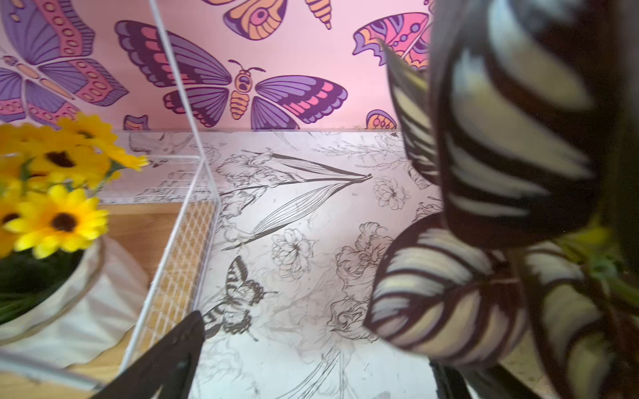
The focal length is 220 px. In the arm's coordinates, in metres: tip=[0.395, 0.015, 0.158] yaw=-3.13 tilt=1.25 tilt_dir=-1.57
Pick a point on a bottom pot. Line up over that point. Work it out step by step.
Bottom pot: at (69, 311)
Where the gripper would land: (308, 382)
Gap right in the picture ≈ -0.169 m
Gap up in the picture ≈ 0.024 m
Picture right, in the arm's axes = (cos(yaw), sin(yaw)) = (cos(-3.13), sin(-3.13)) = (-1.000, -0.012)
Picture up, in the arm's axes = (-sin(yaw), cos(yaw)) = (0.012, -1.000)
Move = gap right × picture right + gap up × picture up = -0.169 × (-1.000, -0.012) + 0.024 × (0.012, -1.000) = (0.169, -0.022) m
Goal = tip + move = (0.395, 0.015) + (0.169, -0.022) = (0.564, -0.007) m
Length of the move = √(0.169² + (-0.022)²) = 0.170 m
Lined up already (within 0.02 m)? 0.170 ≥ 0.02, so no
